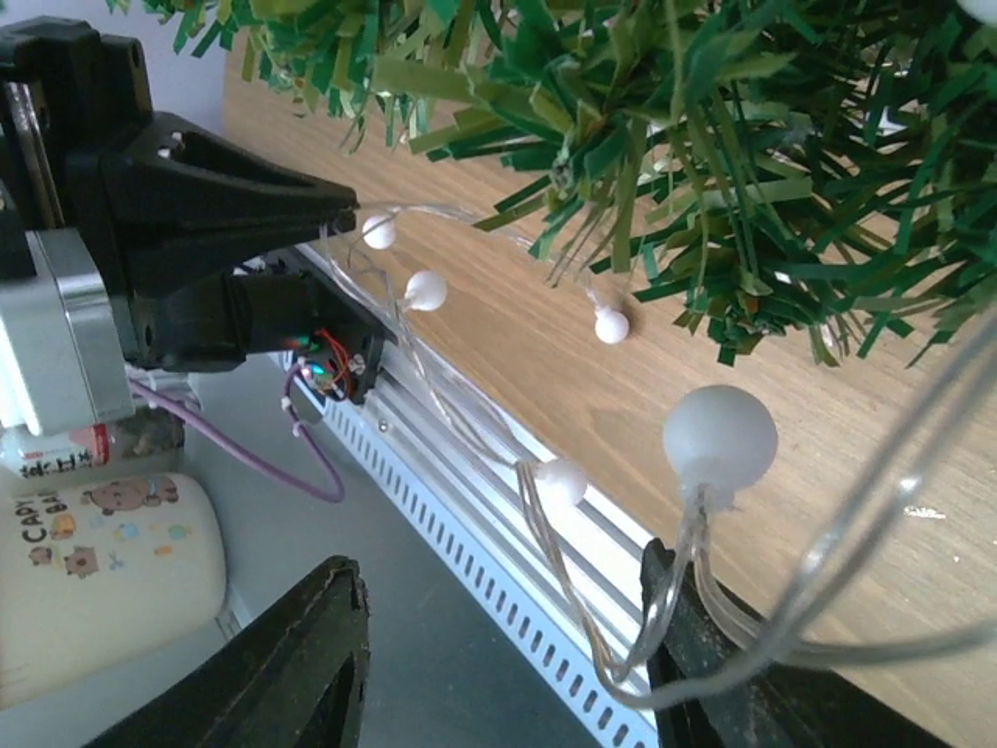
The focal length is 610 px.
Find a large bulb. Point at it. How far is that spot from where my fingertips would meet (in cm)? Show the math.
Where the fingertips would meet: pixel (504, 586), depth ≈ 9.6 cm
Large bulb: pixel (427, 287), depth ≈ 23.4 cm
Ahead = object depth - fingertip depth = 23.4 - 9.6 = 13.8 cm
Right of the fingertips ≈ -2.9 cm
Down from the fingertips ≈ -6.7 cm
Straight-line distance = sqrt(ahead^2 + right^2 + down^2) = sqrt(13.8^2 + (-2.9)^2 + (-6.7)^2) = 15.6 cm
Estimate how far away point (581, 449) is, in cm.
32.0
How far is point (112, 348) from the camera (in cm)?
14.9
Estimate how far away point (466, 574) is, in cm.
40.5
